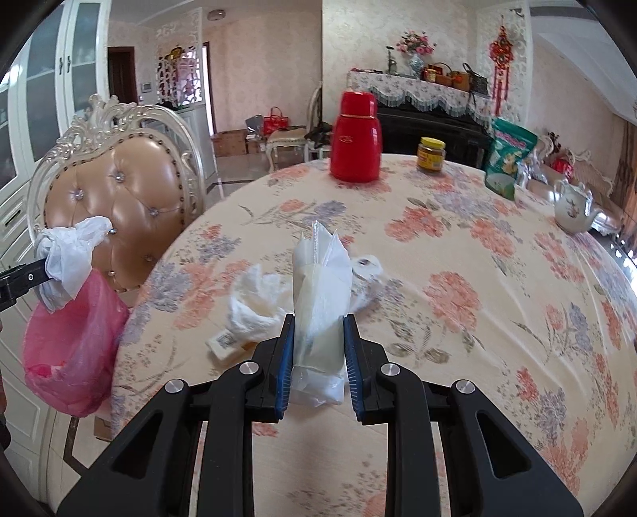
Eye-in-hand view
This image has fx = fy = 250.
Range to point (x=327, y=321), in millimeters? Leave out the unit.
114
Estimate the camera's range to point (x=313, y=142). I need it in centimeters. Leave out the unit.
223.1
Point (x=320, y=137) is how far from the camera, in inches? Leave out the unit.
84.0
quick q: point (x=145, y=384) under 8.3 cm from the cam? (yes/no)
no
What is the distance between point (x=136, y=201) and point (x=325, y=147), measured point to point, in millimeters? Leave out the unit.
2056
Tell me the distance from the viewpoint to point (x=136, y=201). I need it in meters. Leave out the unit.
0.444
